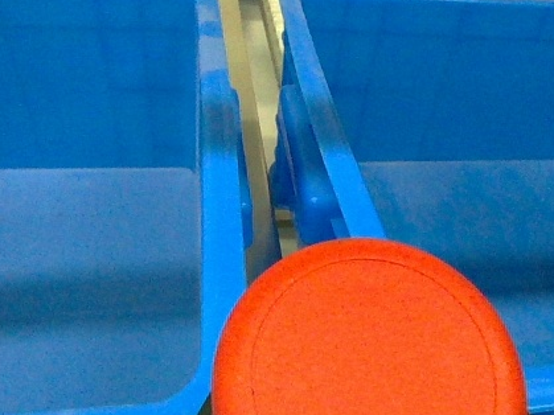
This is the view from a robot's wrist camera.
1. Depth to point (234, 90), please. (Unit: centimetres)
~29.4 centimeters
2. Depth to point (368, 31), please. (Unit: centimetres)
~40.0 centimeters
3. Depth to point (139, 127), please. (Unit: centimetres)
~43.0 centimeters
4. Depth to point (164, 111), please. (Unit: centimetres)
~42.2 centimeters
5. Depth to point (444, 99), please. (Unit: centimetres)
~45.5 centimeters
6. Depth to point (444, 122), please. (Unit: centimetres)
~47.3 centimeters
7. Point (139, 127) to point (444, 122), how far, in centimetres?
~26.1 centimeters
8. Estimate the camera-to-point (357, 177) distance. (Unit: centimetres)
~23.0 centimeters
